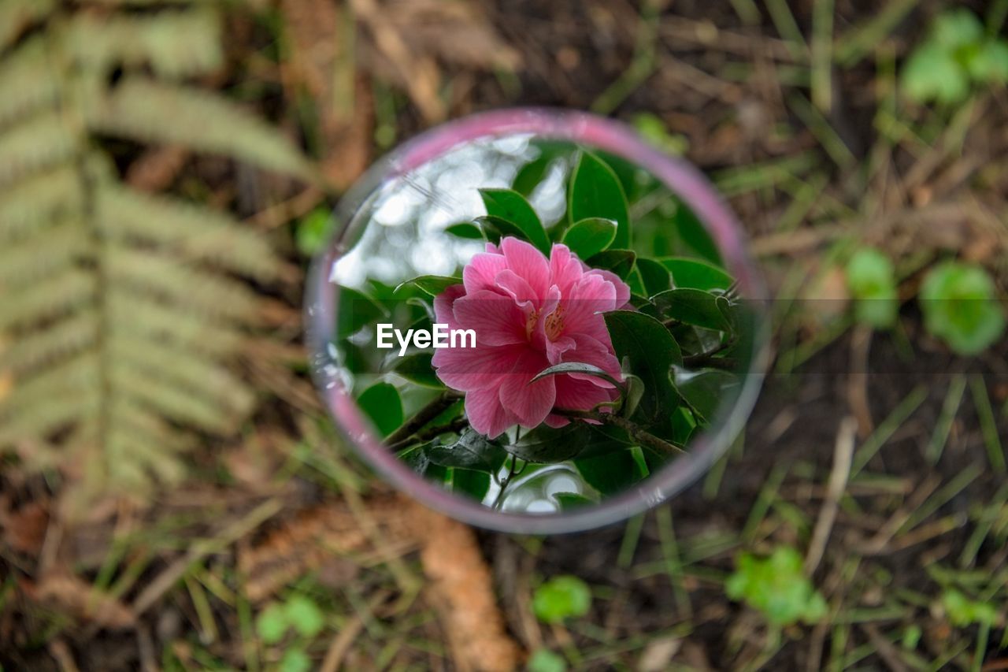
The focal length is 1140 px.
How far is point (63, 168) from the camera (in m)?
0.432
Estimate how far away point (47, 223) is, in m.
0.432
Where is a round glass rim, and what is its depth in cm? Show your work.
Pixel: (583, 136)
Opposite edges: (309, 281), (768, 346)
Size in pixels = √((768 − 309)² + (346 − 281)²) = 464 px
Real size ≈ 15.8 cm
Depth = focal length × real size ÷ size in pixels = 1140 × 15.8 ÷ 464 = 38.8 cm
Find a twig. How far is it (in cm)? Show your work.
Pixel: (831, 492)
Opposite edges: (809, 575), (852, 417)
Size in pixels = √((852 − 809)² + (575 − 417)²) = 164 px
Real size ≈ 6.4 cm
Depth = focal length × real size ÷ size in pixels = 1140 × 6.4 ÷ 164 = 44.5 cm
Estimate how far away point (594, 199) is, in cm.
30.7
